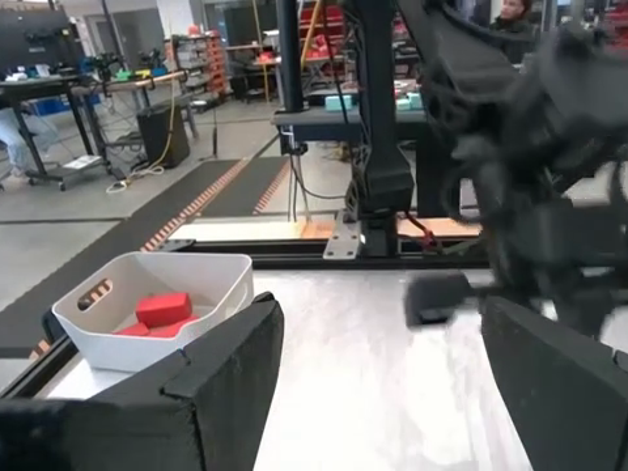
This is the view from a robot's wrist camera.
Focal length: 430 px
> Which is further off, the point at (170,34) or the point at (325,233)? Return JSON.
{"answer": "point at (170,34)"}
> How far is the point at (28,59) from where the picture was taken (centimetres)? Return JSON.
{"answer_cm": 393.2}
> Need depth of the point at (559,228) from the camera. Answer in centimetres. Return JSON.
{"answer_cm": 23.3}
